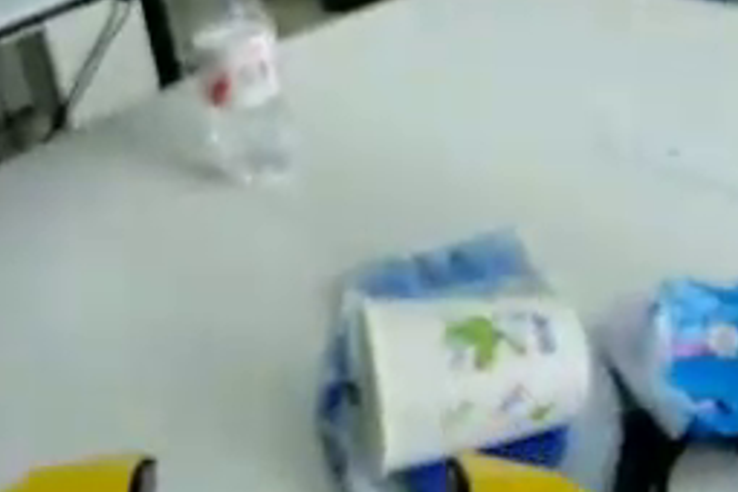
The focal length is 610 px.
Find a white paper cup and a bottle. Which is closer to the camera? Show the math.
White paper cup: pixel (455, 371), depth ≈ 19.5 cm
Bottle: pixel (232, 30), depth ≈ 41.1 cm
Compare the depths: 19.5 < 41.1
Closer: white paper cup
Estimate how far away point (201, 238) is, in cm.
41.0
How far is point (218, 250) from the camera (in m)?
0.396
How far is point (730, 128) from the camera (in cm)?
43.6
